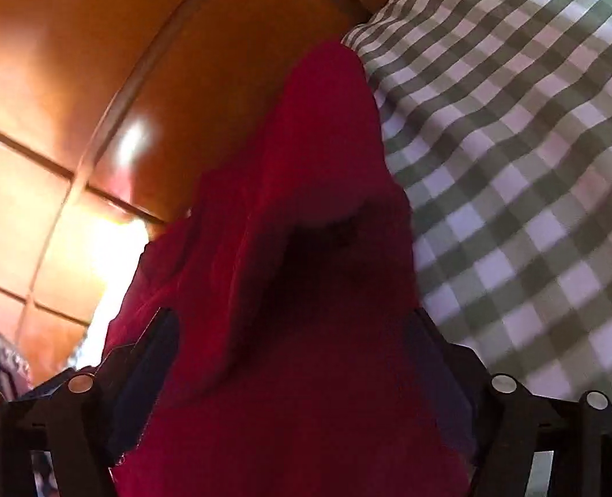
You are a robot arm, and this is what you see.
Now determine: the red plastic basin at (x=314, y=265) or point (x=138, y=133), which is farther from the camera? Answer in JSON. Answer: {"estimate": null}
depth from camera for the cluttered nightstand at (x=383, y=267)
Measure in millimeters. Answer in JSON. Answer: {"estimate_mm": null}
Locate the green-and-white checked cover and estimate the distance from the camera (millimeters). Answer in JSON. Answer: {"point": [581, 182], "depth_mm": 120}
